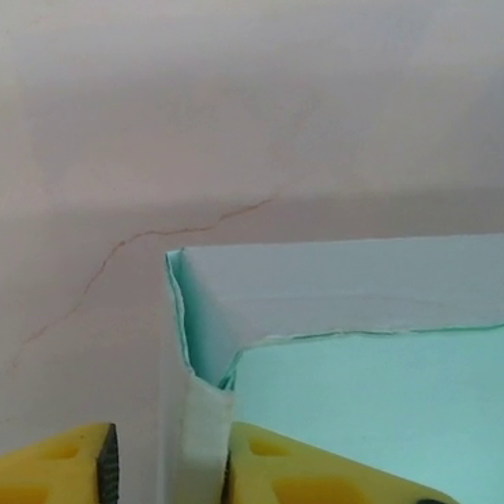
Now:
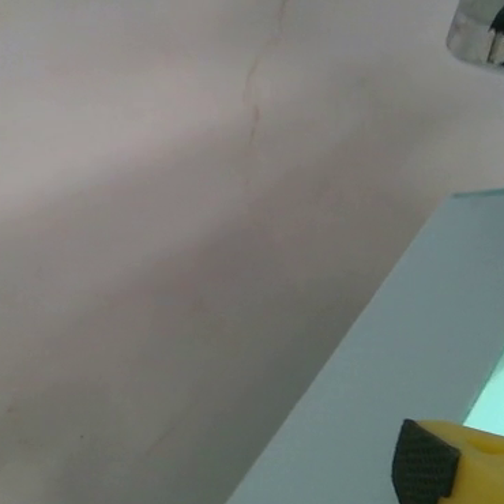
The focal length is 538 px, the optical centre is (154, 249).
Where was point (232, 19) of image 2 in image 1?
[488, 233]
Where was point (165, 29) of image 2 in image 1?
[421, 233]
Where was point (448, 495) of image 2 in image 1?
on the gripper
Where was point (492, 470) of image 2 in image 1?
on the gripper
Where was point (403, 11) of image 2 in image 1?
out of view
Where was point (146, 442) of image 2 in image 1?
out of view
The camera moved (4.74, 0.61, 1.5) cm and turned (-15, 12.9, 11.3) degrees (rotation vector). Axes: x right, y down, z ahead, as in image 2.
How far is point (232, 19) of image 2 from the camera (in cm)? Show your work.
Match in image 1: (488, 233)
Lens distortion: small
Without the rotation = (488, 233) rotated by (15, -12.9, -11.3) degrees = (330, 45)
Shift in x = 330 - 232 = 98 px
Pixels from centre = 330 - 154 = 176 px
Depth = (focal length * move right - pixels from centre * move ahead) / shift = (538 * 4.74 - 176 * 1.5) / 98 = (2550.12 - 264) / 98 = 2286.12 / 98 = 23.3 cm
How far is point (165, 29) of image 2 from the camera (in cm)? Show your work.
Match in image 1: (421, 233)
Lens distortion: small
Without the rotation = (421, 233) rotated by (15, -12.9, -11.3) degrees = (272, 55)
Shift in x = 272 - 165 = 107 px
Pixels from centre = 272 - 154 = 118 px
Depth = (focal length * move right - pixels from centre * move ahead) / shift = (538 * 4.74 - 118 * 1.5) / 107 = (2550.12 - 177) / 107 = 2373.12 / 107 = 22.2 cm
